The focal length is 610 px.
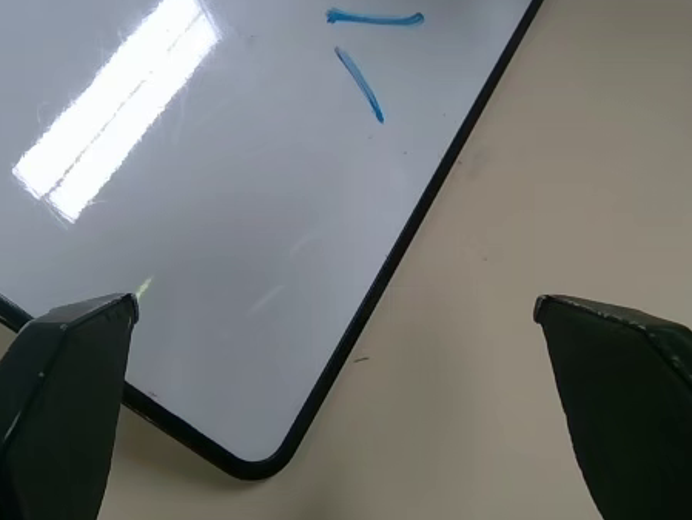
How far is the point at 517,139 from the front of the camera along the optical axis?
8.62 inches

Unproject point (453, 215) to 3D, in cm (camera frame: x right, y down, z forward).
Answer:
(3.5, -1.5, 20.3)

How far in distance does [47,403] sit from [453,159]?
0.555 ft

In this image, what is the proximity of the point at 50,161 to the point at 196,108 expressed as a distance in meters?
0.04

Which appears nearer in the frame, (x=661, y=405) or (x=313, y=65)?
(x=661, y=405)

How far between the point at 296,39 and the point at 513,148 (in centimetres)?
8.4

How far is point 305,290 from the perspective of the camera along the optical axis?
175 millimetres

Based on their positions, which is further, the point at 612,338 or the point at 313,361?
the point at 313,361

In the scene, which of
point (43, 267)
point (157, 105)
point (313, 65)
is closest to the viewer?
point (43, 267)

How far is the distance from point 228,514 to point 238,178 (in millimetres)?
92

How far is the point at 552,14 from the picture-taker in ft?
0.81

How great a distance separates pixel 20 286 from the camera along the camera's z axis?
5.48 inches

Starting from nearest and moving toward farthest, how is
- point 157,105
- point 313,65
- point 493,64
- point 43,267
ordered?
1. point 43,267
2. point 157,105
3. point 313,65
4. point 493,64

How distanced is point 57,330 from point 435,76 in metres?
0.17

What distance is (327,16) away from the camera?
0.20 meters

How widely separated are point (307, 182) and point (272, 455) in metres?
0.08

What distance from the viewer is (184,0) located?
174 millimetres

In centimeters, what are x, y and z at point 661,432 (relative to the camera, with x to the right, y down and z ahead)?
(3.7, 2.0, 7.5)

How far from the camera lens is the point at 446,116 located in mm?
213

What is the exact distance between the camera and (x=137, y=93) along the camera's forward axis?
0.16 meters

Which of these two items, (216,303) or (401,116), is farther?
(401,116)

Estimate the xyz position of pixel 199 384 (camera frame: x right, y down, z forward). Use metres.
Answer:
(-0.038, 0.032, 0.155)

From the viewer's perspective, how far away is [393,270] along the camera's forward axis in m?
0.19
